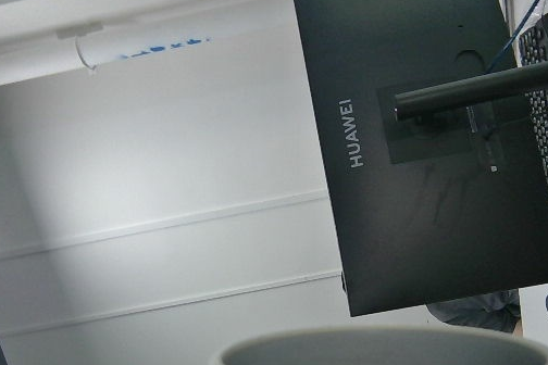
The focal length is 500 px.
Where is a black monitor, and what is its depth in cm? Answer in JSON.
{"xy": [440, 204], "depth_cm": 72.9}
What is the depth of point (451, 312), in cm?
164.1
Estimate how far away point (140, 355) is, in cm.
273.5
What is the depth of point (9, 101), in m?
2.40
